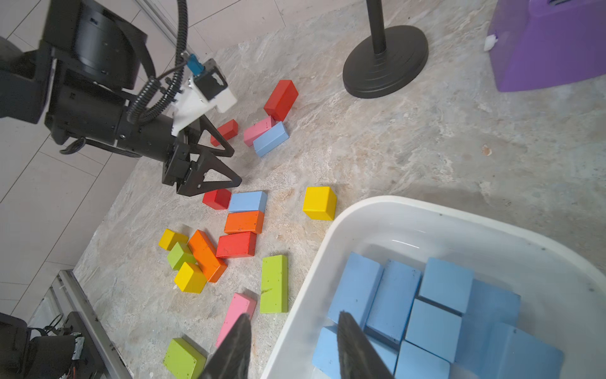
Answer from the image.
Which sideways direction is away from the pink block located at 264,125 for the gripper, left or right?
Right
What displacement of the orange block located at 213,266, in camera-frame left/right, up/down and forward/back, would make it coincide with the pink block located at 264,125? A rough figure will do.
Right by 6cm; up by 22cm; forward by 7cm
As seen in this image, should the gripper go down or up to line up with the red cube located at 282,98?
Up
which side of the image does the red cube located at 282,98 need to move toward to line up with the gripper?
Right
Suppose the gripper extends 20cm forward. Do the fingertips end up beyond the point level with the red cube located at 282,98? Return a boolean.
False
